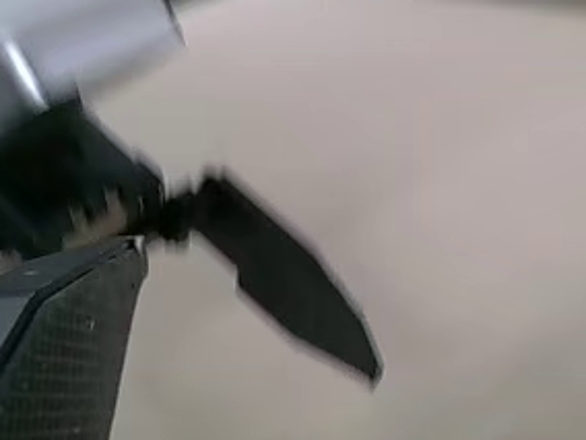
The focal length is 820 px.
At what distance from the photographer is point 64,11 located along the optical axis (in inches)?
6.19

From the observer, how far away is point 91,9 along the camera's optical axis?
0.523ft

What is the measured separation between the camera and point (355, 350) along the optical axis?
0.715 ft

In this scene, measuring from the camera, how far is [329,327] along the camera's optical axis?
0.718 ft

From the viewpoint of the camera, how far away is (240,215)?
222 mm

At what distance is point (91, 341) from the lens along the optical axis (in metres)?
0.09

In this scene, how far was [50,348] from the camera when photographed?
0.08 meters

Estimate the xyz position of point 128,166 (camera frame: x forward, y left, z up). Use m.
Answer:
(0.203, 0.039, 0.013)

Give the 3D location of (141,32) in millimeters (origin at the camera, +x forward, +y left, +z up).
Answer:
(164, 30, 37)

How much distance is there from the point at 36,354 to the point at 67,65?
3.63 inches

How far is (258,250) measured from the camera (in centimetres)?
22.4

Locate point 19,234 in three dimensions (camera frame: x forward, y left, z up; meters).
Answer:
(0.187, 0.060, -0.003)

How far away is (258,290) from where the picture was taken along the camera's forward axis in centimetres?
22.7
